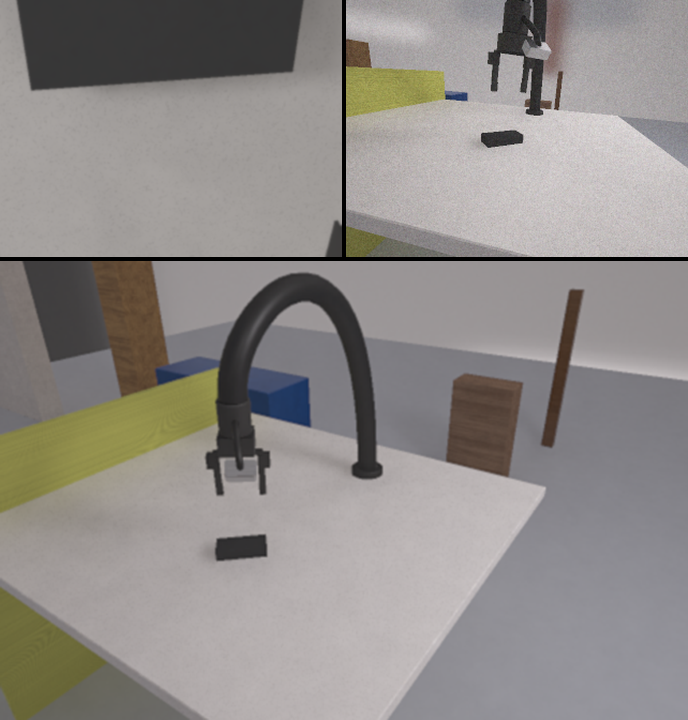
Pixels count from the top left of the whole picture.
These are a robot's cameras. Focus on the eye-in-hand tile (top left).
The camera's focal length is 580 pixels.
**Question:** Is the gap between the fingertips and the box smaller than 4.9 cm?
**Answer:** No.

